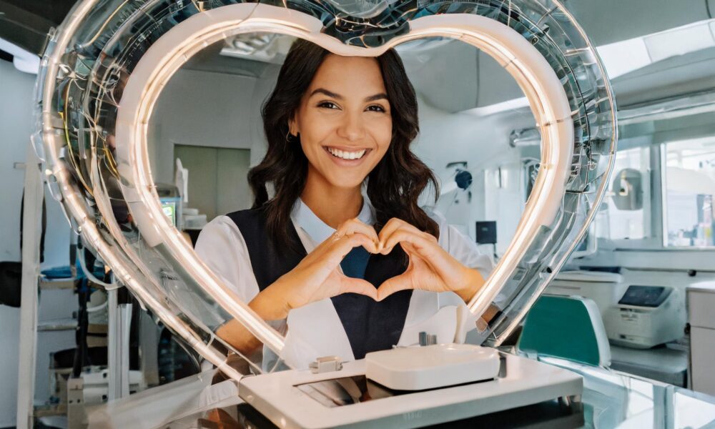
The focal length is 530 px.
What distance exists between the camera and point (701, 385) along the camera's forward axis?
211cm

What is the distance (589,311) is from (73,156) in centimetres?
211

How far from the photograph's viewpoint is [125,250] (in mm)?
713

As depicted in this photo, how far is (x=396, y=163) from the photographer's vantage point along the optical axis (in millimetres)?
916

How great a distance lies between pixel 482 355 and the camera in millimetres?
755

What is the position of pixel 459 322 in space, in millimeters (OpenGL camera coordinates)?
(176, -187, -913)

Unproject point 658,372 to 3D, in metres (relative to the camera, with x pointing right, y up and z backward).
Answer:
(1.45, -0.76, -2.55)

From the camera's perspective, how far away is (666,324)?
277cm

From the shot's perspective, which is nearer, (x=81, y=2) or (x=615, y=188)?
(x=81, y=2)

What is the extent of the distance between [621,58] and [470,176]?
1.42 metres

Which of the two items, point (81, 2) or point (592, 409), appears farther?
point (592, 409)

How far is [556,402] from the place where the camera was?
78cm

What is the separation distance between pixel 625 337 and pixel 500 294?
2297mm

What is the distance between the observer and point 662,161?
9.39 ft

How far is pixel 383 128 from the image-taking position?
0.89 metres

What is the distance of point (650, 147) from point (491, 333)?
8.00 feet

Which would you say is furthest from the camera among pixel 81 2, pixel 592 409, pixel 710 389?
pixel 710 389

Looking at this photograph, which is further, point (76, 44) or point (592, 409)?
point (592, 409)

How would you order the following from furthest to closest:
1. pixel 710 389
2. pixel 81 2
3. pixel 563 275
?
pixel 563 275, pixel 710 389, pixel 81 2

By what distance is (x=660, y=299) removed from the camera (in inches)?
107

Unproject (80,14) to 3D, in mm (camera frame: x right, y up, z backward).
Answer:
(-349, 251, -666)

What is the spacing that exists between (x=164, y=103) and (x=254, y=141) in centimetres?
14

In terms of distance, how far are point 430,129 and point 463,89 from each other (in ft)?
0.35
